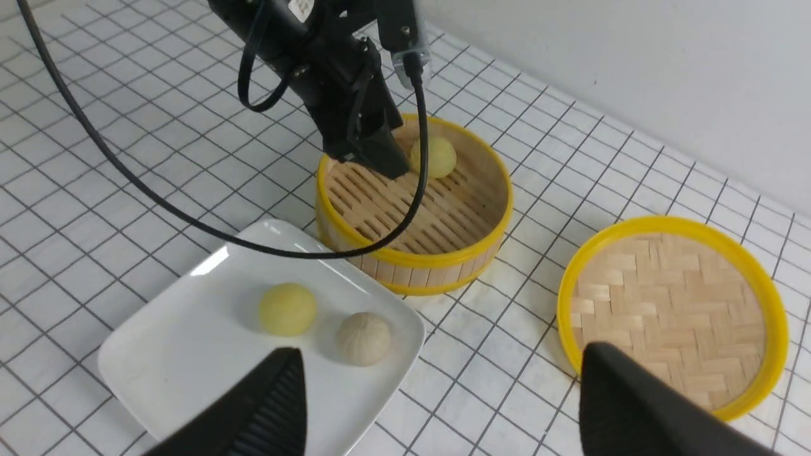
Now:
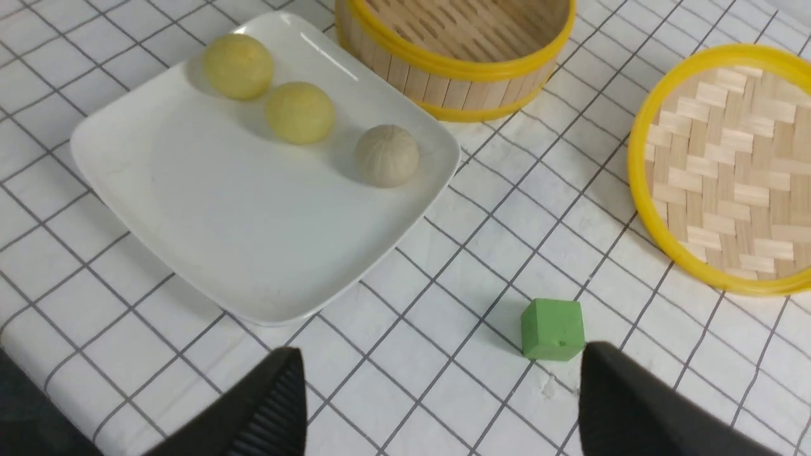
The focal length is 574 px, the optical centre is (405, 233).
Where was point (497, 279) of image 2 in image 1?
[464, 442]
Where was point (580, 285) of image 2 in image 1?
[537, 440]
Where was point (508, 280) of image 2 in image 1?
[474, 442]
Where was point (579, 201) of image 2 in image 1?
[532, 359]
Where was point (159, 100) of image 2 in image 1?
[170, 307]
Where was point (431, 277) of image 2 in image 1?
[406, 446]
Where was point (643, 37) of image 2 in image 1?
[578, 201]
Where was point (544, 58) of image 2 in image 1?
[491, 241]
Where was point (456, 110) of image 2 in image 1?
[421, 287]
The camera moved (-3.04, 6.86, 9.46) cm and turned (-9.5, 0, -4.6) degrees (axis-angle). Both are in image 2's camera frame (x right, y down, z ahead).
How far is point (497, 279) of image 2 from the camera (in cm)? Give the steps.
Same point in image 1: (464, 442)
Lens distortion: small
Without the rotation = (464, 442) rotated by (9.5, 0, 4.6) degrees = (449, 343)
Disparity in y = 343 - 279 = 64 px
Pixels from centre = 343 - 233 = 110 px
Depth = (focal length · move down - pixels from centre · move ahead) / disparity = (574 · 6.86 - 110 · 9.46) / 64 = (3937.64 - 1040.6) / 64 = 2897.04 / 64 = 45.3 cm
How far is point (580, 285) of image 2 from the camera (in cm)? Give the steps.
Same point in image 1: (537, 440)
Lens distortion: small
Without the rotation = (537, 440) rotated by (9.5, 0, 4.6) degrees = (518, 347)
Disparity in x = 518 - 580 = -62 px
Pixels from centre = 518 - 405 = 113 px
Depth = (focal length · move right - pixels from centre · move ahead) / disparity = (574 · (-3.04) - 113 · 9.46) / (-62) = (-1744.96 - 1068.98) / (-62) = -2813.94 / (-62) = 45.4 cm
